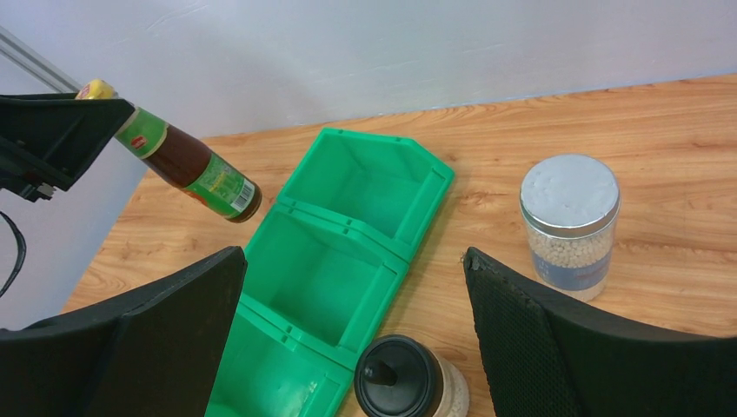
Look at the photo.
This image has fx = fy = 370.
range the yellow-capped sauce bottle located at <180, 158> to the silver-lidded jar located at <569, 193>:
0.32 m.
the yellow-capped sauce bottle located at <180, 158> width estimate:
0.05 m.
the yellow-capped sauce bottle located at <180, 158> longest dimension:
0.14 m.
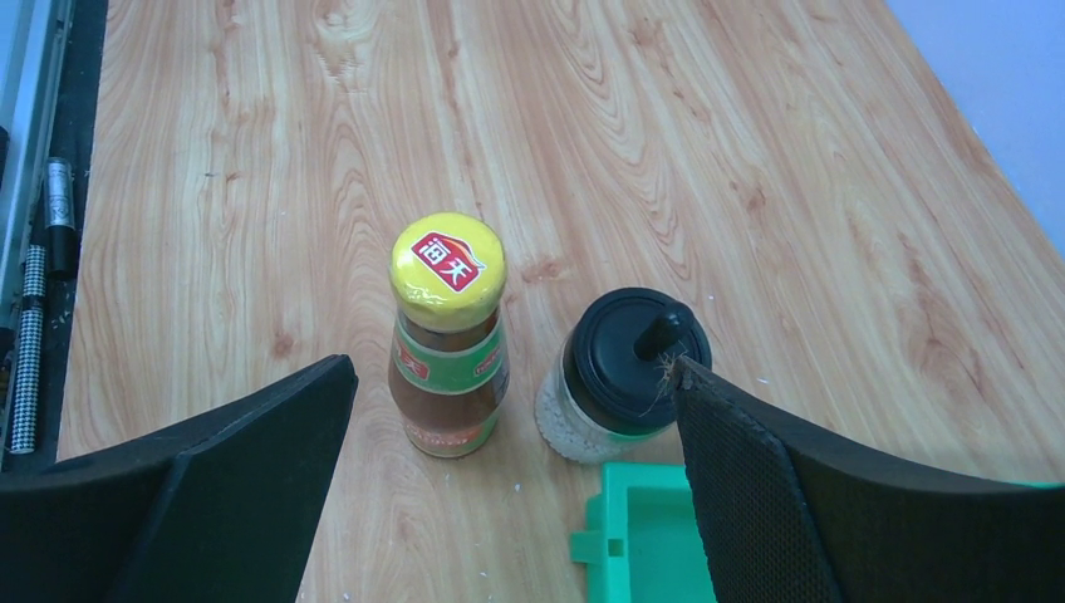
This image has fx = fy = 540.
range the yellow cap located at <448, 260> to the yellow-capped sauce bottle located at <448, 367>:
0.04 m.
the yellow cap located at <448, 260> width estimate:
0.03 m.
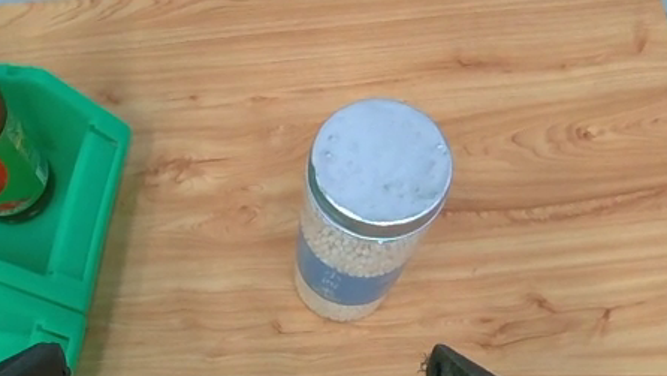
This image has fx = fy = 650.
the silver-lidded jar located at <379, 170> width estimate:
0.05 m.
